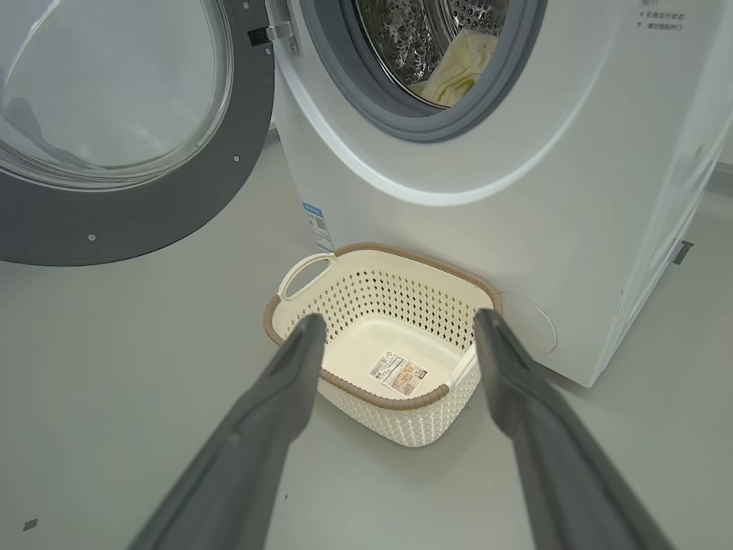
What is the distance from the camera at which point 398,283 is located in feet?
1.901

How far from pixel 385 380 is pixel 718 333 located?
49.4 cm

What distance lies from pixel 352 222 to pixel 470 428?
0.362 metres

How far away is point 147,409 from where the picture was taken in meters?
0.583

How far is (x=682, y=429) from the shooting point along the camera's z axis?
0.408 m

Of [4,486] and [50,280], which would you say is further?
[50,280]

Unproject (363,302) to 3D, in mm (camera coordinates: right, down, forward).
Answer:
(-5, 45, 617)

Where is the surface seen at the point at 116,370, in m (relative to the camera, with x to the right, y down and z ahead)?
(-0.416, 0.160, 0.659)

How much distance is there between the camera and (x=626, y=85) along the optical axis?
24.3 centimetres

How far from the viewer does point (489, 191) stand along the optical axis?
0.391m

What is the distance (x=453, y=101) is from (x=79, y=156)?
45.6cm

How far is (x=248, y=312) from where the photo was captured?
711mm

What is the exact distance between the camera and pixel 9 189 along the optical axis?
416mm

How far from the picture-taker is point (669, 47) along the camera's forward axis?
0.705 ft

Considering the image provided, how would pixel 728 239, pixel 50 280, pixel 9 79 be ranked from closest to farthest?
pixel 9 79 < pixel 728 239 < pixel 50 280

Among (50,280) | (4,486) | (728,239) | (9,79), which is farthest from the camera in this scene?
(50,280)

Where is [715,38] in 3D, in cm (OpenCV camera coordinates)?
(20.9, -14.2, 19.8)

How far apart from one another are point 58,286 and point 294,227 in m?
0.554

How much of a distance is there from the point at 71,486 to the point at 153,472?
11.4 centimetres

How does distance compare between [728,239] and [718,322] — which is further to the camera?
[728,239]

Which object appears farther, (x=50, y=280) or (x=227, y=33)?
(x=50, y=280)

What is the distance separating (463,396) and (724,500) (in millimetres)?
292

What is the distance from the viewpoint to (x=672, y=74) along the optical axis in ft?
0.725
